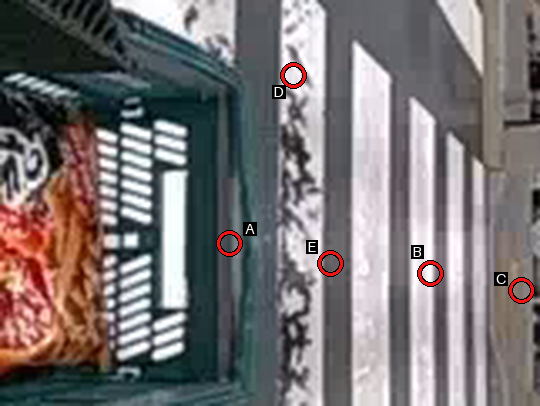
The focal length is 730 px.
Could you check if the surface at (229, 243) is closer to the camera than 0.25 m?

No

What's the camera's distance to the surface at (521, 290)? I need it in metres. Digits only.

7.25

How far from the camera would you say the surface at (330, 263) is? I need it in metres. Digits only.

2.99

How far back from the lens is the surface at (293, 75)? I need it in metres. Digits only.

2.74

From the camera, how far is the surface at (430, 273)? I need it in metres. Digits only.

4.46

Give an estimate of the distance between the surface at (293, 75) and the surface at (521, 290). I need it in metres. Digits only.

5.34

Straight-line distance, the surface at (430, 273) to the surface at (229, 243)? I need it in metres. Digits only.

4.15

